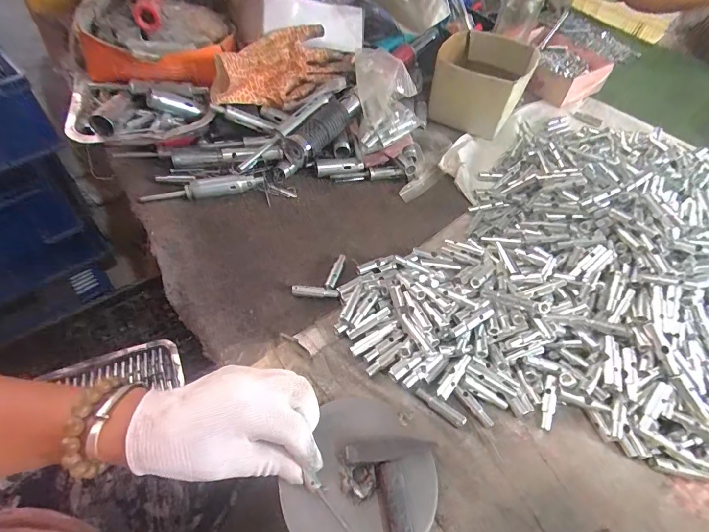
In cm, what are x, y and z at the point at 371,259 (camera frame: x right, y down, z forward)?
(2.1, -0.8, 46.5)

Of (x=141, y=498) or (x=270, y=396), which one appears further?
(x=141, y=498)

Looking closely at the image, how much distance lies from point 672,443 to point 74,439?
19.72 inches

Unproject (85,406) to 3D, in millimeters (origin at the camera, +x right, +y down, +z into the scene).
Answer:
(-197, 103, 278)

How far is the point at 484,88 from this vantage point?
24.18 inches

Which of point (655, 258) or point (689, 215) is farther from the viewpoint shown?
point (689, 215)

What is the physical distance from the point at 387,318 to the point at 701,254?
1.173 ft

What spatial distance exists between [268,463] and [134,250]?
0.979 metres

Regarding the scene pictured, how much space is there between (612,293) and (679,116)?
583 mm

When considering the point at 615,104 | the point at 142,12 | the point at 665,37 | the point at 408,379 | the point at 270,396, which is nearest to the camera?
the point at 270,396

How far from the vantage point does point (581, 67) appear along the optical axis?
2.493 feet

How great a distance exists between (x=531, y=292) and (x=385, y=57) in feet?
1.230

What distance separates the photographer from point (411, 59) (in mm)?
637

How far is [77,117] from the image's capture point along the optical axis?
19.61 inches

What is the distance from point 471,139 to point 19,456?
66.6cm

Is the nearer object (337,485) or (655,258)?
(337,485)

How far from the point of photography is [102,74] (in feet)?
1.670

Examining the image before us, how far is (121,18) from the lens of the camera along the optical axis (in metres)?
0.537

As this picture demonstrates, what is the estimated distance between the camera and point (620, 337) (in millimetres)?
397

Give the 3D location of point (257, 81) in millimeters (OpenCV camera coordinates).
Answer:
(-139, -265, 542)

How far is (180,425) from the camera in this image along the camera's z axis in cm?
26.8

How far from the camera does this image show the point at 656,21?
5.330 ft

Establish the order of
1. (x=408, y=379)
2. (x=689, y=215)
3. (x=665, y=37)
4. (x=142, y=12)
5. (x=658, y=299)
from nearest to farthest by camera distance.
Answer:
(x=408, y=379) < (x=658, y=299) < (x=689, y=215) < (x=142, y=12) < (x=665, y=37)
